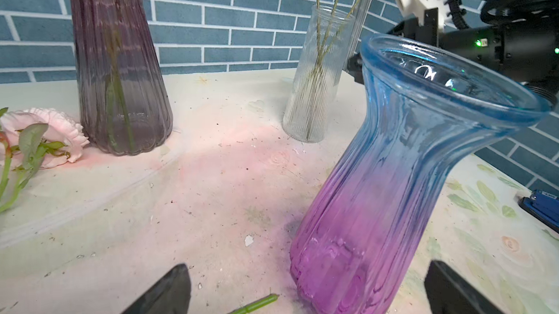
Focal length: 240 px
Prompt: If this photo were rotated 360 degrees, which side would the dark purple vase be on, left or right? Answer in JSON.
Response: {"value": "left"}

Prompt: Which vertical edge of the picture, right or left, is furthest from the dark purple vase? Answer in JSON.
Response: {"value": "right"}

